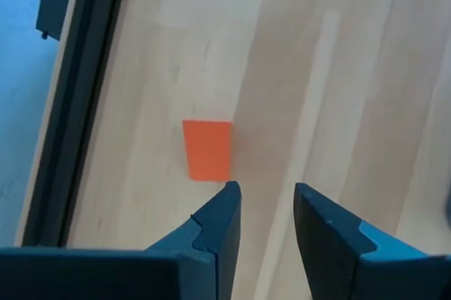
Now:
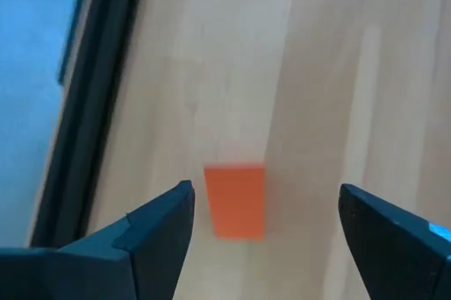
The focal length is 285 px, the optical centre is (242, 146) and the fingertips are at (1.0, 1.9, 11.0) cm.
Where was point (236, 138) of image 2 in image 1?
[211, 98]
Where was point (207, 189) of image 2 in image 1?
[184, 137]
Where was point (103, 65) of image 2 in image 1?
[96, 28]
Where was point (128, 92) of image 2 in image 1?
[118, 53]
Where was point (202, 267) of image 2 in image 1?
[175, 203]
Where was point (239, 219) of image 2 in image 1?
[209, 163]
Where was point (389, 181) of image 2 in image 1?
[333, 139]
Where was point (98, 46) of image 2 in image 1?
[92, 11]
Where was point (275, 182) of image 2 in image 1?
[241, 135]
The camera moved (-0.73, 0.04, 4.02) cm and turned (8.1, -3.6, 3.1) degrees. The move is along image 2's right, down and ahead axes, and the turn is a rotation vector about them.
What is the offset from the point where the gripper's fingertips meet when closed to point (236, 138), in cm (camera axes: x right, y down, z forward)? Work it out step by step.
Same point in image 1: (211, 98)
Lens distortion: small
With the camera's turn undone = (211, 98) rotated by (-8.1, 3.6, -3.1) degrees = (228, 140)
Parallax in x = 228 - 236 = -8 px, too small to triangulate
Depth: about 18.1 cm
Right of the camera = (x - centre x) * depth / focal length = (236 - 242) * 18.1 / 285 = -0.4 cm
Down from the camera = (y - centre y) * depth / focal length = (138 - 146) * 18.1 / 285 = -0.5 cm
From the fingertips = (right, down, depth) - fingertips = (-0.4, -0.5, 18.1) - (1.0, 1.9, 11.0) = (-1.4, -2.4, 7.1) cm
If I closed now, would that point be between the fingertips? no
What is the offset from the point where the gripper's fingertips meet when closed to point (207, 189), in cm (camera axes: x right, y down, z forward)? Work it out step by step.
Same point in image 1: (184, 137)
Lens distortion: small
With the camera's turn undone = (184, 137) rotated by (-8.1, 3.6, -3.1) degrees = (203, 180)
Parallax in y = 180 - 189 = -9 px, too small to triangulate
Depth: about 16.1 cm
Right of the camera = (x - centre x) * depth / focal length = (207 - 242) * 16.1 / 285 = -2.0 cm
Down from the camera = (y - centre y) * depth / focal length = (189 - 146) * 16.1 / 285 = 2.4 cm
From the fingertips = (right, down, depth) - fingertips = (-2.0, 2.4, 16.1) - (1.0, 1.9, 11.0) = (-3.0, 0.5, 5.1) cm
If I closed now, would that point be between the fingertips? no
